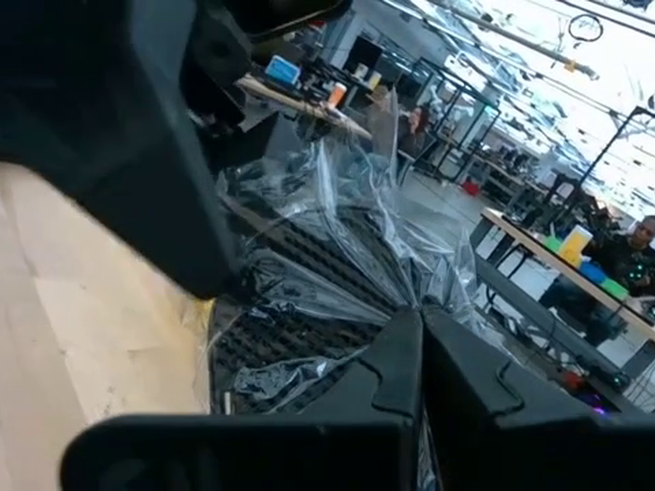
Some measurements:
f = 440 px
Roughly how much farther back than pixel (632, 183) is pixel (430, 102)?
roughly 6.5 feet
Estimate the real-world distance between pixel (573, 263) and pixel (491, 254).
roughly 2.2 feet
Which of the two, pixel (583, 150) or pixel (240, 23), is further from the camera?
pixel (583, 150)
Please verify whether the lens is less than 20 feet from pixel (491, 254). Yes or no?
yes
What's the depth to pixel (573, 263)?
roughly 8.1 feet
